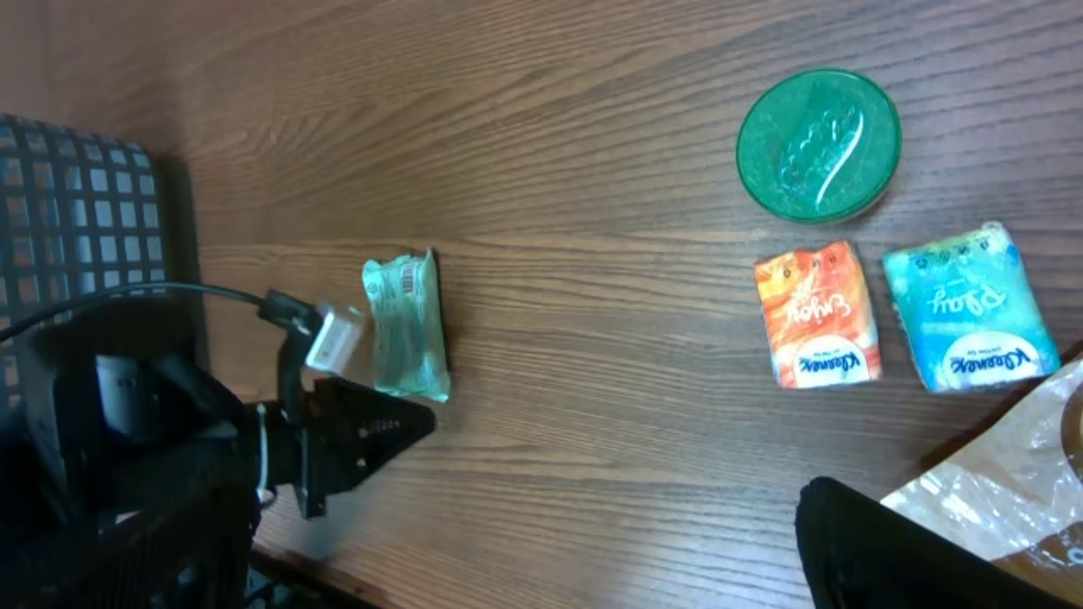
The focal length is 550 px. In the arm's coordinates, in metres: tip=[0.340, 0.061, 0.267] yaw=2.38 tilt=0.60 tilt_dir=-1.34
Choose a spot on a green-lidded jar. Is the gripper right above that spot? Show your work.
Green-lidded jar: pixel (821, 129)
Going straight down, the gripper lands at: (764, 315)
Error right in the picture ≈ 0.030 m
Error up in the picture ≈ 0.093 m
Picture right, in the arm's axes = (cos(yaw), sin(yaw)) = (cos(2.38), sin(2.38)) = (-0.724, 0.690)
Picture up, in the arm's axes = (-sin(yaw), cos(yaw)) = (-0.690, -0.724)
Move = error right · picture right + error up · picture up = 0.030 · (-0.724, 0.690) + 0.093 · (-0.690, -0.724) = (-0.086, -0.047) m
New position = tip + move = (0.340, 0.061) + (-0.086, -0.047) = (0.254, 0.014) m
Distance to move = √((-0.086)² + (-0.047)²) = 0.098 m
Lined up (within 0.02 m)? 0.098 ≥ 0.02, so no
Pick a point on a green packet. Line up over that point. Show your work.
Green packet: pixel (400, 281)
Going straight down, the gripper lands at: (764, 315)
Error right in the picture ≈ -0.290 m
Error up in the picture ≈ 0.008 m
Picture right, in the arm's axes = (cos(yaw), sin(yaw)) = (cos(2.38), sin(2.38)) = (-0.724, 0.690)
Picture up, in the arm's axes = (-sin(yaw), cos(yaw)) = (-0.690, -0.724)
Move = error right · picture right + error up · picture up = -0.290 · (-0.724, 0.690) + 0.008 · (-0.690, -0.724) = (0.204, -0.206) m
New position = tip + move = (0.340, 0.061) + (0.204, -0.206) = (0.544, -0.145) m
Distance to move = √(0.204² + (-0.206)²) = 0.290 m
Lined up already (within 0.02 m)? 0.290 ≥ 0.02, so no
